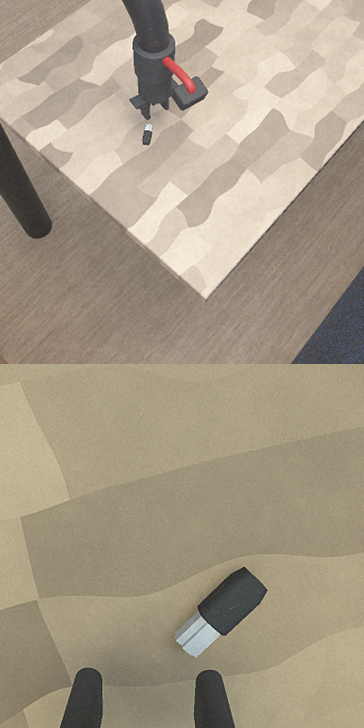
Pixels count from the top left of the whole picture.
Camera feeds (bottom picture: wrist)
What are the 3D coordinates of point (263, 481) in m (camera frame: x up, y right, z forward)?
(0.025, 0.032, 0.171)

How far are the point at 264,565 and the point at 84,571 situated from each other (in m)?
0.074

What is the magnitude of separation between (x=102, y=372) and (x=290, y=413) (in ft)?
0.232

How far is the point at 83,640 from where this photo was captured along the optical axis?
0.593 ft

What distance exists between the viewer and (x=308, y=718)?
201mm

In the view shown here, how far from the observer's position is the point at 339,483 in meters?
0.175

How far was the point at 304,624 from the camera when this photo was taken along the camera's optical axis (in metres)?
0.189

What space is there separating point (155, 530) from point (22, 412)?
2.58 inches

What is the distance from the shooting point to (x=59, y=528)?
0.551 ft

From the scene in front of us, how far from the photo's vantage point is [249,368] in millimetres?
161

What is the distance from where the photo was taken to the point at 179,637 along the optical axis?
0.174 metres

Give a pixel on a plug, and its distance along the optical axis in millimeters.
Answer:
(221, 611), 170 millimeters

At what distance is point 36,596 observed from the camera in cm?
17.4

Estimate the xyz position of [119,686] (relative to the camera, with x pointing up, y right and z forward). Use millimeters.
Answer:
(-62, -28, 188)
